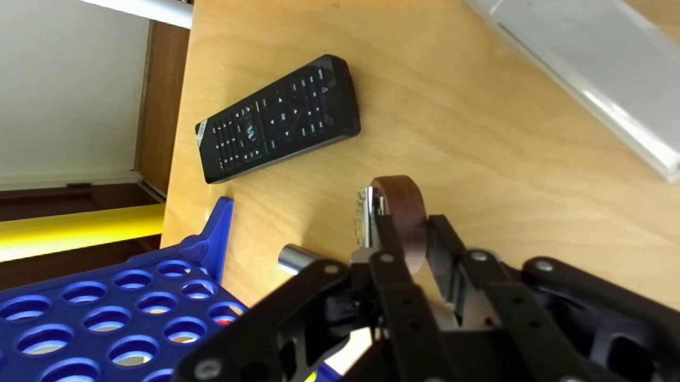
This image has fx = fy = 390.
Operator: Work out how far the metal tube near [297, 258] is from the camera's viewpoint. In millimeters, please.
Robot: 296
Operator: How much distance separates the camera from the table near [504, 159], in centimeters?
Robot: 22.0
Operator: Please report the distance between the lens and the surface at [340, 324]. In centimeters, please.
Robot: 12.1
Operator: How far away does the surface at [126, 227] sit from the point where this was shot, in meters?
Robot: 0.792
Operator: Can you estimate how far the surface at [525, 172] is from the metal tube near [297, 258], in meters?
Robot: 0.169
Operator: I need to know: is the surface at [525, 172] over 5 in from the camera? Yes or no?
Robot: yes
